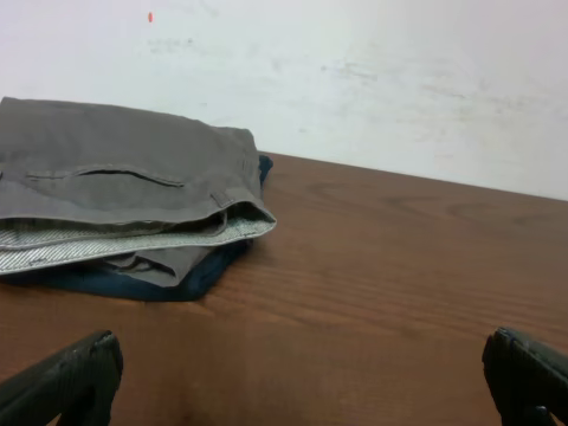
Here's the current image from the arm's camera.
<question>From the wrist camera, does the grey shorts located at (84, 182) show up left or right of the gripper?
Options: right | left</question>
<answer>left</answer>
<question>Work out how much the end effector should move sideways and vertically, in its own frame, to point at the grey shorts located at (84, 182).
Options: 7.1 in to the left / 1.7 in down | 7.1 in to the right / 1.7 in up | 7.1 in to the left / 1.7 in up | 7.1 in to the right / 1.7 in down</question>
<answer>7.1 in to the left / 1.7 in down</answer>
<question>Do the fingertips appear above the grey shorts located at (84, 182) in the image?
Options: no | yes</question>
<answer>no</answer>
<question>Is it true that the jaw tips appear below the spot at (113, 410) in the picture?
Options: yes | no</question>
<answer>no</answer>
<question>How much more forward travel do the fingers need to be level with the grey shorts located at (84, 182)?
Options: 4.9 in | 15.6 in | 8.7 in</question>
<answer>8.7 in</answer>
